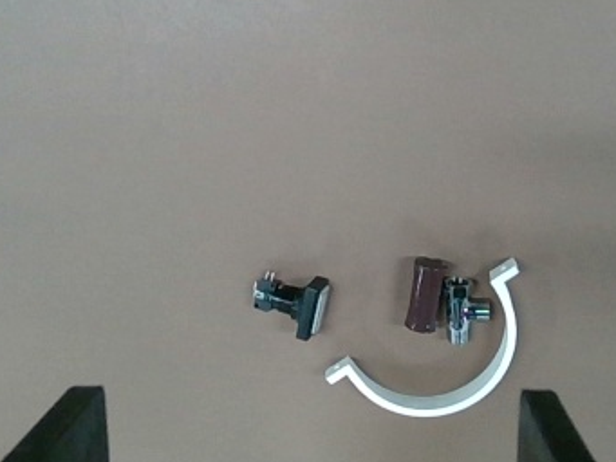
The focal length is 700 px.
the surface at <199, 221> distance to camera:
643mm
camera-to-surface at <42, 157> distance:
646mm
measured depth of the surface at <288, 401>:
679mm
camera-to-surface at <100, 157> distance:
639mm
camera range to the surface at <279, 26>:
586mm
